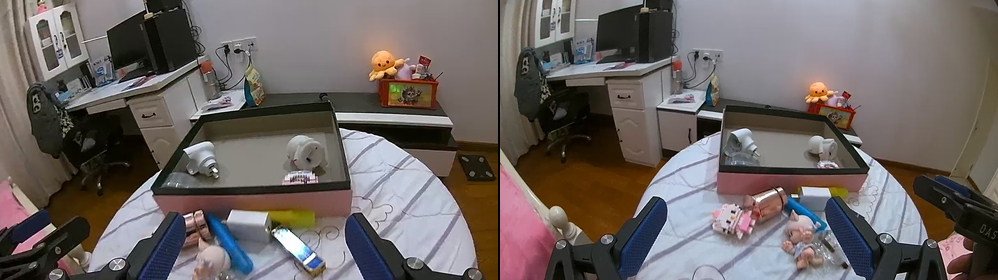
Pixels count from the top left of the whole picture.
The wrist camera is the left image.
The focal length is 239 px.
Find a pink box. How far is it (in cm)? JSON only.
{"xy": [257, 198], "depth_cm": 29.2}
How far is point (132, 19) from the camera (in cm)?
130.3
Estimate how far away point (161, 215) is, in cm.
35.0
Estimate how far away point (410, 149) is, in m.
1.045
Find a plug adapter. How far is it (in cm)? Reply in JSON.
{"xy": [201, 161], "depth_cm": 39.2}
